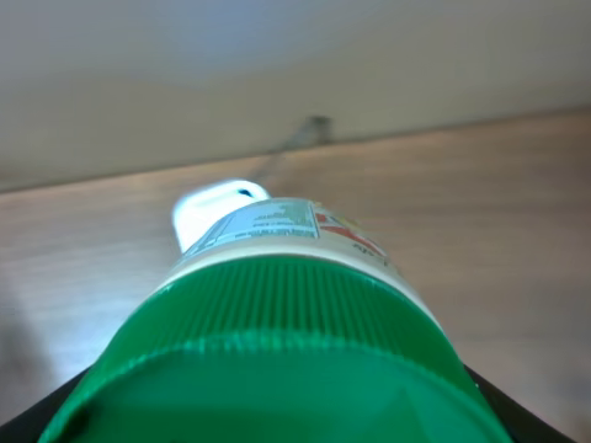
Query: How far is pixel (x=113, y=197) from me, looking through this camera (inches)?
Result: That's 20.1 inches.
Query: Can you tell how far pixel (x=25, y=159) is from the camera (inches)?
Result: Its depth is about 17.7 inches.
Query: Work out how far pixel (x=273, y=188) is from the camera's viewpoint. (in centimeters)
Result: Roughly 47.3 centimeters from the viewpoint.
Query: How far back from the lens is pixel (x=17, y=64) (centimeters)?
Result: It's roughly 32.2 centimeters from the lens.
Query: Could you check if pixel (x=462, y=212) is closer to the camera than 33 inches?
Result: Yep
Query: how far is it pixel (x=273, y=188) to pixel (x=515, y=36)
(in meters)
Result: I'd say 0.274 meters.
